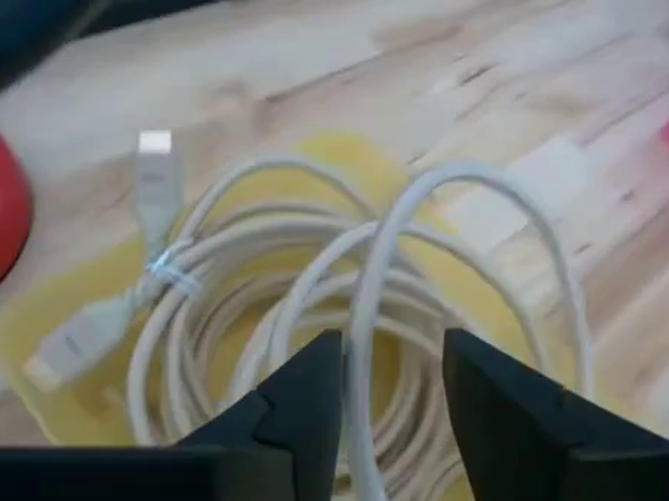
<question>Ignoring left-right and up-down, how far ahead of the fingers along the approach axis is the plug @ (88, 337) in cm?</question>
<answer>About 7.4 centimeters</answer>
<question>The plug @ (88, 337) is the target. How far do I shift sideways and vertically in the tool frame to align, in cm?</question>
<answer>11.7 centimeters to the left, then 3.5 centimeters down</answer>
